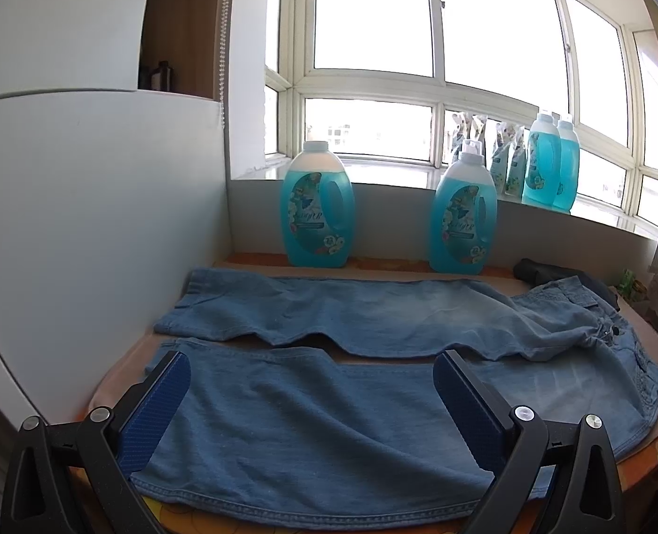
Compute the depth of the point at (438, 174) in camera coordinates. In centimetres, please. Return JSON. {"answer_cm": 122.1}
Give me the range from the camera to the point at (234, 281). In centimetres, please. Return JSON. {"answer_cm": 51.9}
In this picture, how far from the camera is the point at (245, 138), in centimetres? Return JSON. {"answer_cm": 72.2}
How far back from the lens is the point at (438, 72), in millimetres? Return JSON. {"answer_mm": 1092}
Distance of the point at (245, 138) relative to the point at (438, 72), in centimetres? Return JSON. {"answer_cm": 103.8}
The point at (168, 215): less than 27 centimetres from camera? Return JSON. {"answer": false}
